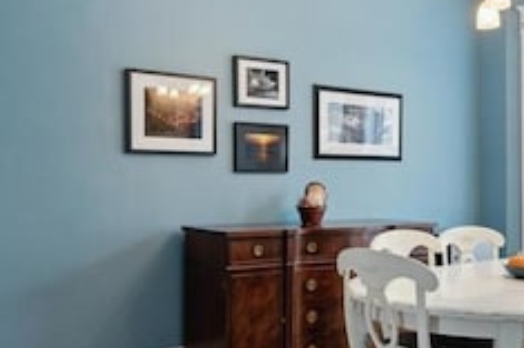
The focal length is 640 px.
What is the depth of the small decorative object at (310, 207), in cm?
361.1
